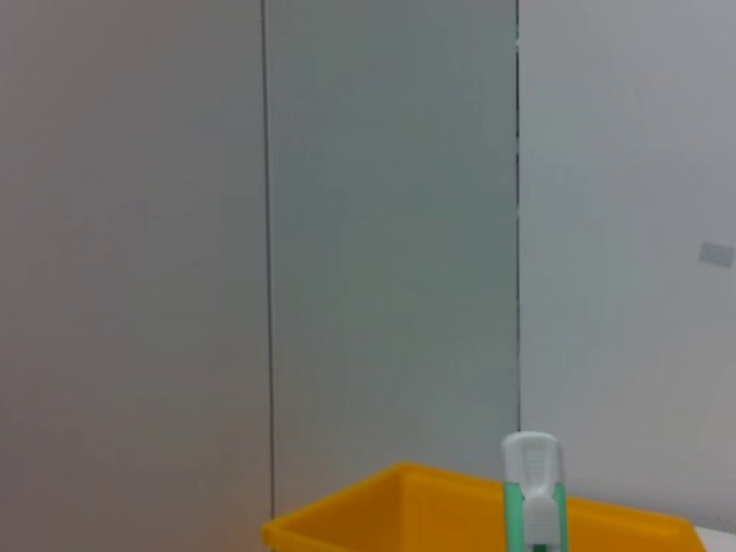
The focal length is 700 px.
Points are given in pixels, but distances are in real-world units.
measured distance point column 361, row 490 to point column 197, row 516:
99 mm
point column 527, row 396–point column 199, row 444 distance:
475 mm
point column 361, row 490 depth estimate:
434 mm
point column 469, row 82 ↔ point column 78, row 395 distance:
487 mm
